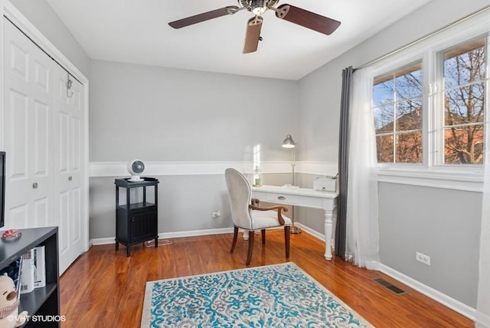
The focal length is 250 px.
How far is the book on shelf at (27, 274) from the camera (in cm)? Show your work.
Edge pixels: (28, 251), (27, 293)
True size ≈ 22.5 cm
Size in pixels = √((28 − 27)² + (293 − 251)²) = 42 px
Depth = focal length × true size / size in pixels = 250 × 22.5 / 42 = 133.9 cm
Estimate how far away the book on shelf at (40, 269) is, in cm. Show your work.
Edge pixels: (39, 246), (40, 287)
True size ≈ 22.8 cm
Size in pixels = √((40 − 39)² + (287 − 246)²) = 41 px
Depth = focal length × true size / size in pixels = 250 × 22.8 / 41 = 139.0 cm
